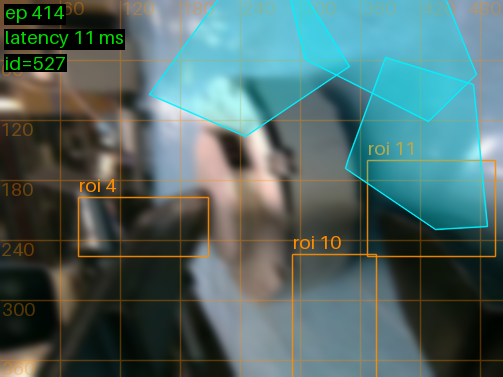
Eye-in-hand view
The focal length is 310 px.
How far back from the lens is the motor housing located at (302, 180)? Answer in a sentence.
From the look of it, the motor housing located at (302, 180) is 8.9 cm from the camera.

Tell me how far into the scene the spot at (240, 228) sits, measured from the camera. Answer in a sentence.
From where the picture was taken, the spot at (240, 228) is about 10.3 cm away.

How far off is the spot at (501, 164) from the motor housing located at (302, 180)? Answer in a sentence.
Measured point to point, the motor housing located at (302, 180) and the spot at (501, 164) are 4.6 cm apart.

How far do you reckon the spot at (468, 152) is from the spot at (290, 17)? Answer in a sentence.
A string stretched from the spot at (468, 152) to the spot at (290, 17) would measure 9.9 cm.

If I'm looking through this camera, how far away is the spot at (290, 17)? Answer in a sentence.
Seen from the camera, the spot at (290, 17) lies at a depth of 13.7 cm.

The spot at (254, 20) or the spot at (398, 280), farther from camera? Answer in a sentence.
Ranking the spot at (254, 20) and the spot at (398, 280) by depth, the farther comes out as the spot at (254, 20).

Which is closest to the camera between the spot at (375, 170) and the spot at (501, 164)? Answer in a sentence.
Of the two, the spot at (375, 170) and the spot at (501, 164), the one nearest the camera is the spot at (501, 164).

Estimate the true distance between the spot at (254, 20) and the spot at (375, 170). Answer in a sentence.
The Euclidean distance from the spot at (254, 20) to the spot at (375, 170) measures 11.5 cm.

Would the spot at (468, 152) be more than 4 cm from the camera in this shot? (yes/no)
yes

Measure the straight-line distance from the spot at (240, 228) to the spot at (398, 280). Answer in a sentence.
Taking depth into account, the spot at (240, 228) and the spot at (398, 280) are 5.0 cm apart.

